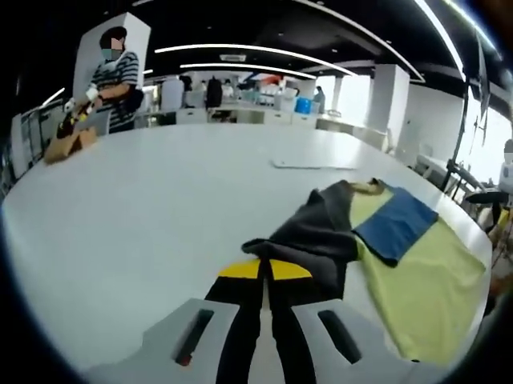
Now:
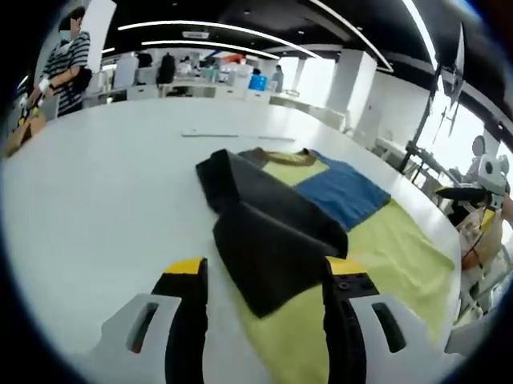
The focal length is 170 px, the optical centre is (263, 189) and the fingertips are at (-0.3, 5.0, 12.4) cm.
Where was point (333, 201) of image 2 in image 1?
[401, 221]
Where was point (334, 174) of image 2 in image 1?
[398, 199]
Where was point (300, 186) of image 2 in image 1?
[378, 212]
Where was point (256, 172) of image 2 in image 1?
[347, 203]
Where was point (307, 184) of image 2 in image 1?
[382, 210]
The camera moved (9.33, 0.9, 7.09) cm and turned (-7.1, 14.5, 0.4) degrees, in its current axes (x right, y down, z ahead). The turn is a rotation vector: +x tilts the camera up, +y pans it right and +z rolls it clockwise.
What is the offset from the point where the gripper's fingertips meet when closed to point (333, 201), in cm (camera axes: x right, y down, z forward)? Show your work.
Same point in image 1: (401, 221)
Lens distortion: too large to triangulate
Depth ≈ 22.8 cm
Right of the camera ≈ 9.9 cm
Down from the camera ≈ 1.7 cm
From the fingertips = (right, down, depth) − fingertips = (9.9, 1.7, 22.8) − (-0.3, 5.0, 12.4) = (10.2, -3.3, 10.4) cm
If I closed now, would that point be between the fingertips? no
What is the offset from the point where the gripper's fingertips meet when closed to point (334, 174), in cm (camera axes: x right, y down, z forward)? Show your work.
Same point in image 1: (398, 199)
Lens distortion: too large to triangulate
Depth ≈ 30.6 cm
Right of the camera ≈ 13.6 cm
Down from the camera ≈ -2.9 cm
From the fingertips = (right, down, depth) − fingertips = (13.6, -2.9, 30.6) − (-0.3, 5.0, 12.4) = (13.9, -7.9, 18.2) cm
If I closed now, would that point be between the fingertips? no
